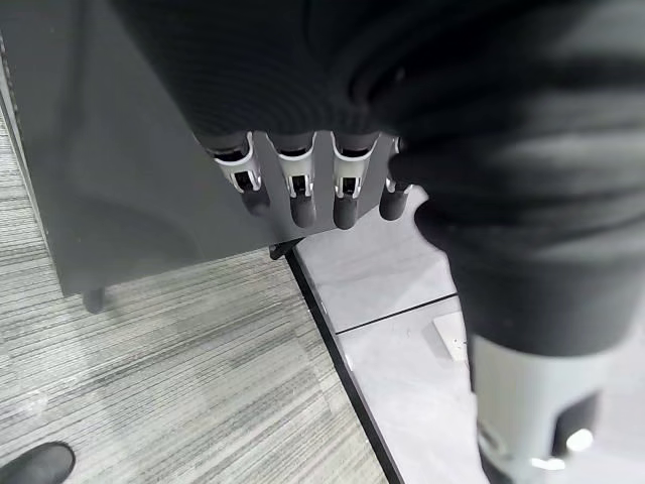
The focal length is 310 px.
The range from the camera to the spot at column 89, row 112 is 138 millimeters.
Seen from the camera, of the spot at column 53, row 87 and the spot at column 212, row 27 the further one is the spot at column 53, row 87.
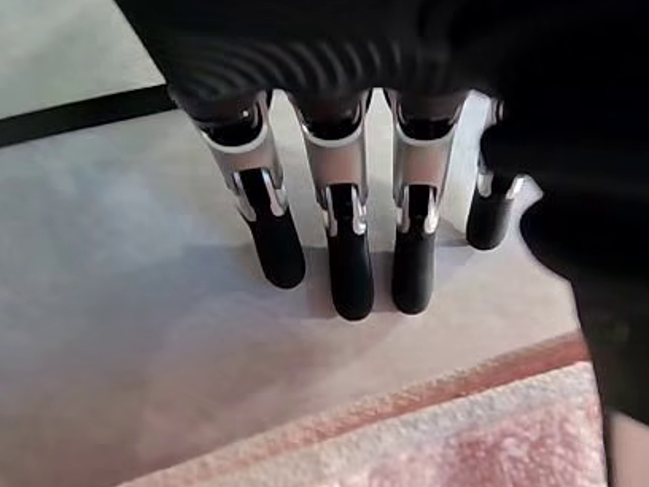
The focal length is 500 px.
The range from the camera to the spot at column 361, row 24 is 72 millimeters.
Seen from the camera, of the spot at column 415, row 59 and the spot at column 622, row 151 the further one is the spot at column 415, row 59.
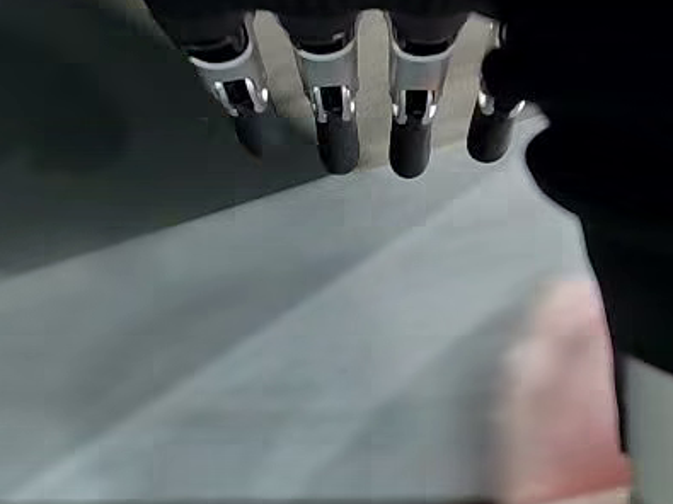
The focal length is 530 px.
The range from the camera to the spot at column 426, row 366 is 327 millimeters.
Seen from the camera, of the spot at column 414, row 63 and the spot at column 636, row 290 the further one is the spot at column 414, row 63.
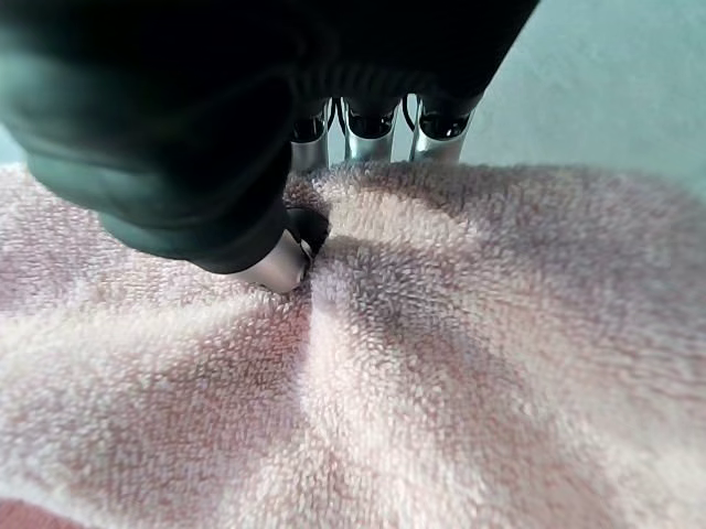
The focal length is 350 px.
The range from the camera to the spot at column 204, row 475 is 103 millimeters.
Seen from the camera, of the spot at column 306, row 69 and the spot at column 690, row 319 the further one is the spot at column 690, row 319.
